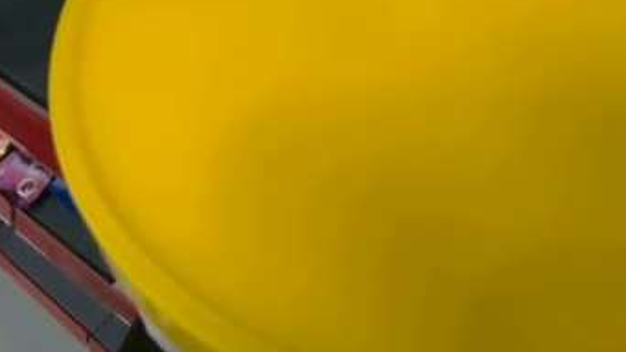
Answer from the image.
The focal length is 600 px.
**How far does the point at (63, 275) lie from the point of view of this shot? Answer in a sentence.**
I'd estimate 126.5 centimetres.

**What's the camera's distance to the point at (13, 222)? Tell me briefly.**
Approximately 92.8 centimetres.

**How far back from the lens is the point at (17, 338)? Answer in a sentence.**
The camera is 129.0 centimetres from the point at (17, 338).

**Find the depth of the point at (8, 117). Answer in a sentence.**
The camera is 45.0 centimetres from the point at (8, 117).

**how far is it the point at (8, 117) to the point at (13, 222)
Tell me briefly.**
54.6 centimetres or so.

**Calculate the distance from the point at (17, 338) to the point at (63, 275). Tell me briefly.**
About 18.1 centimetres, straight-line.

